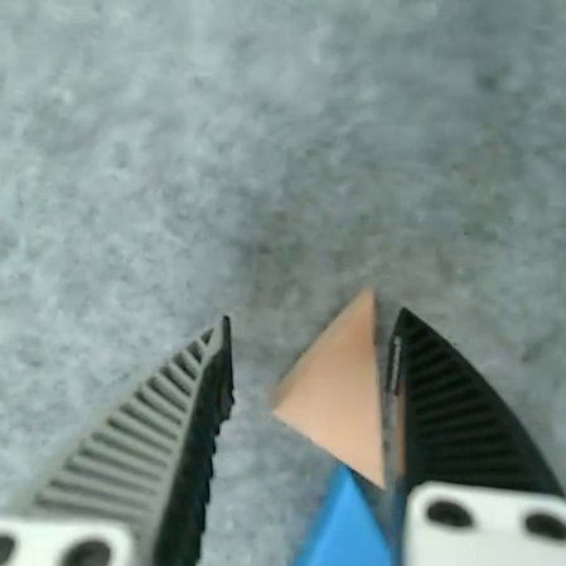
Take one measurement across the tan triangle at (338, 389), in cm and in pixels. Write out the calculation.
True size ~ 2.5 cm
Edges: (273, 392), (379, 388)
Apparent size = sqrt((379 - 273)**2 + (392 - 388)**2) = 106 px
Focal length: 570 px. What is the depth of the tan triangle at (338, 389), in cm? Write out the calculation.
Depth = focal length * true size / apparent size = 570 * 2.5 / 106 = 13.4 cm
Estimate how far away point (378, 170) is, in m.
0.13
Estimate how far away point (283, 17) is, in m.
0.12
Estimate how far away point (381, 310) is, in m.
0.14
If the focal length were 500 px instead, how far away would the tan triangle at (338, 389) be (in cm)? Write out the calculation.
Depth = focal length * true size / apparent size = 500 * 2.5 / 106 = 11.8 cm
